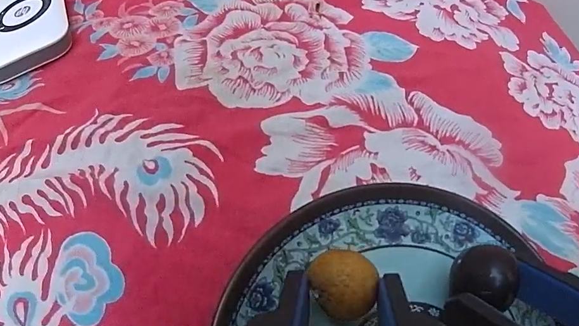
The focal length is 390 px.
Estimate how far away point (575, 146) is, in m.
0.234
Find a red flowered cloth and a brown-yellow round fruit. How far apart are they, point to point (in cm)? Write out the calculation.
Red flowered cloth: at (82, 207), depth ≈ 13.4 cm
Brown-yellow round fruit: at (342, 276), depth ≈ 11.7 cm
Offset in the image plane ≈ 10.8 cm
Depth offset = 13.4 − 11.7 = 1.7 cm
Total distance = √(offset in the image plane² + depth offset²) = √(10.8² + 1.7²) = 10.9 cm
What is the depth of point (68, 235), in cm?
12.7
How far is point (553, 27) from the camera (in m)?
0.346
